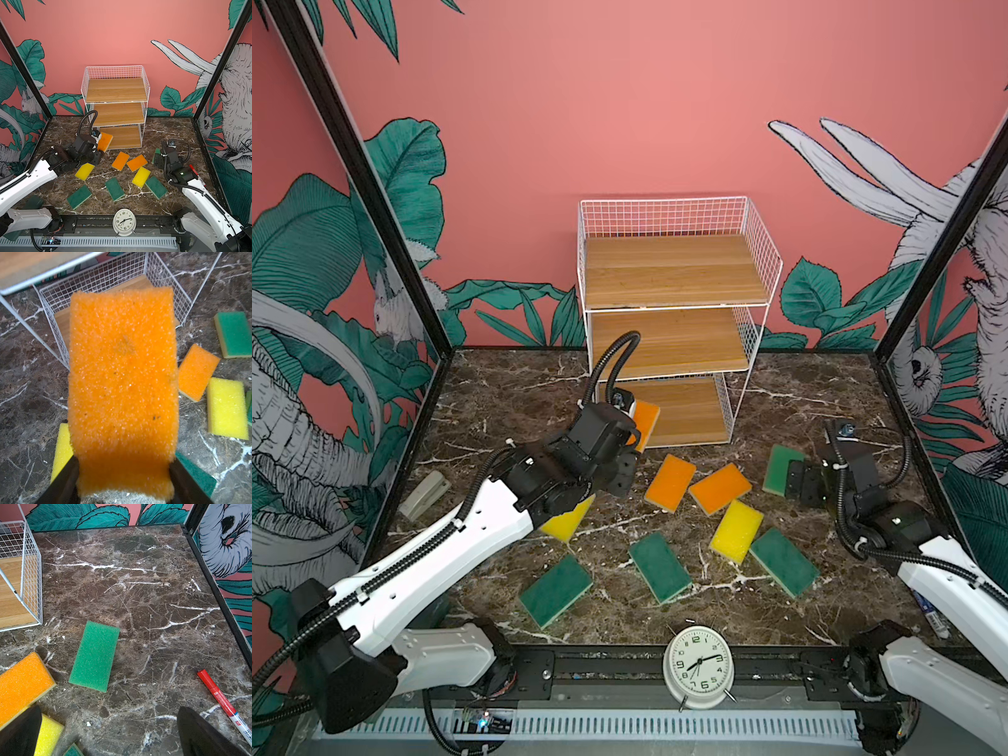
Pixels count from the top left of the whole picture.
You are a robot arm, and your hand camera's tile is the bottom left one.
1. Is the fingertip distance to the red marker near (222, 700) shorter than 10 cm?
No
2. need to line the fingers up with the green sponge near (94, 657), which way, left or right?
Left
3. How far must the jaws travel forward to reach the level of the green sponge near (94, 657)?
Approximately 154 mm
